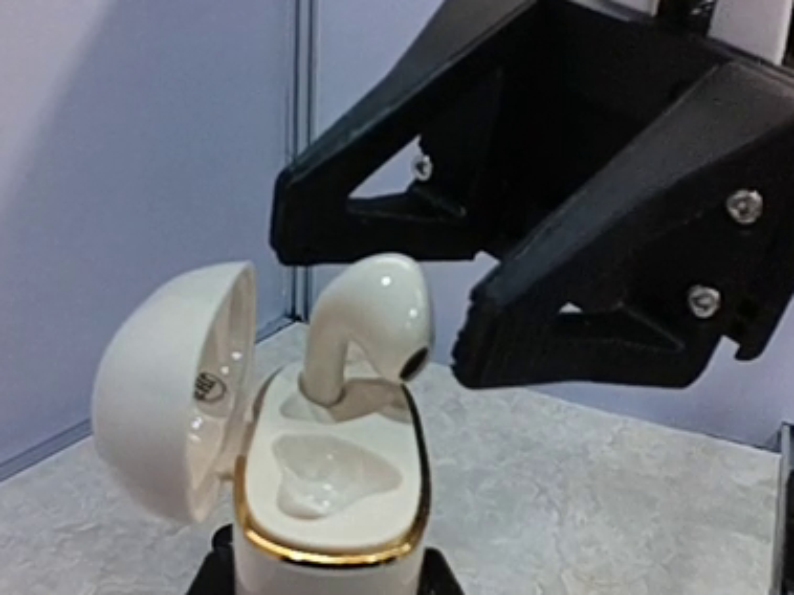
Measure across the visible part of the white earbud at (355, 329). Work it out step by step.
Physical size ≈ 1.7 cm
Opposite edges: (308, 345), (429, 305)
Apparent size = sqrt((429 - 308)^2 + (345 - 305)^2) = 127 px
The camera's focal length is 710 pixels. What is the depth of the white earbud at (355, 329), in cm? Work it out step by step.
Distance from the camera = focal length * physical size / apparent size = 710 * 1.7 / 127 = 9.5 cm
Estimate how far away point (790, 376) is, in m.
0.737
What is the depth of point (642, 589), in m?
0.520
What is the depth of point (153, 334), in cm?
8.5
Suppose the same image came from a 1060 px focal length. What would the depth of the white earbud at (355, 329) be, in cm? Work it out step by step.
Distance from the camera = focal length * physical size / apparent size = 1060 * 1.7 / 127 = 14.2 cm
